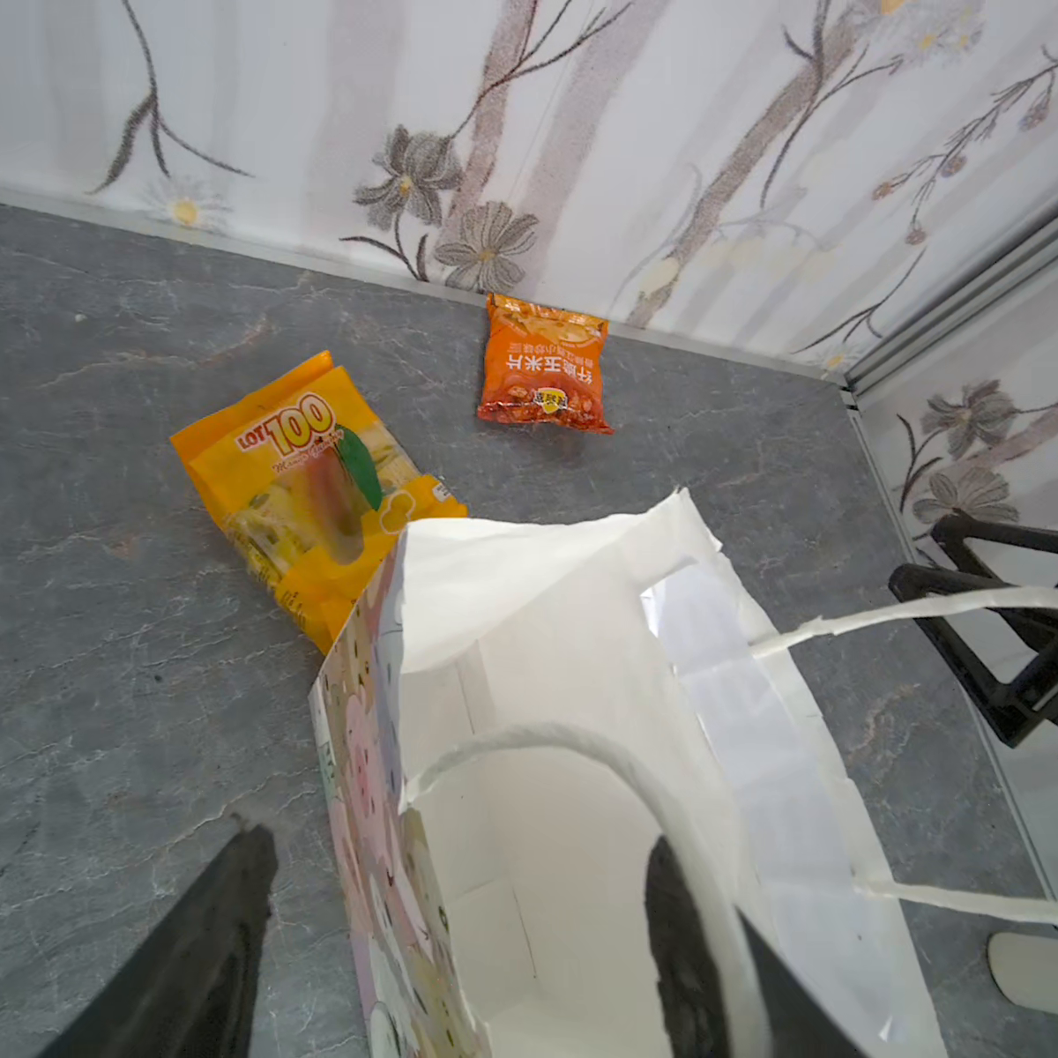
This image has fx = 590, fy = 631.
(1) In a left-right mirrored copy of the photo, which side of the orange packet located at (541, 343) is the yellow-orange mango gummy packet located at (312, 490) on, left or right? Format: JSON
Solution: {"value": "right"}
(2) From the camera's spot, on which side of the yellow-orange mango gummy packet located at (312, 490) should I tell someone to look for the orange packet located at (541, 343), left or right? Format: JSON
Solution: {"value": "right"}
